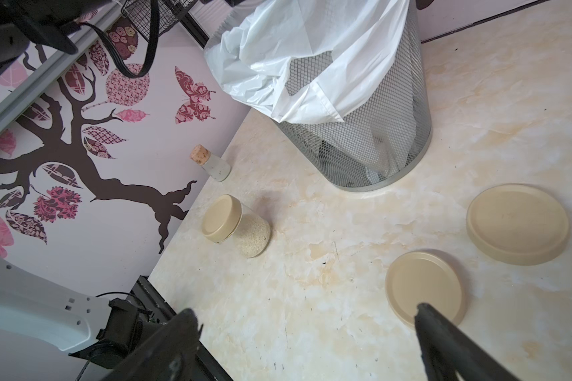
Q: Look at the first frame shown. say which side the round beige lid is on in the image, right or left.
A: Right
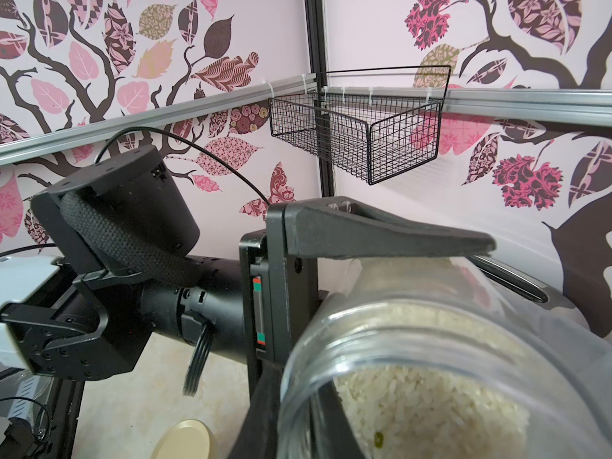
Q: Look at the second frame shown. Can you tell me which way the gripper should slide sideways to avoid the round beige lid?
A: Right
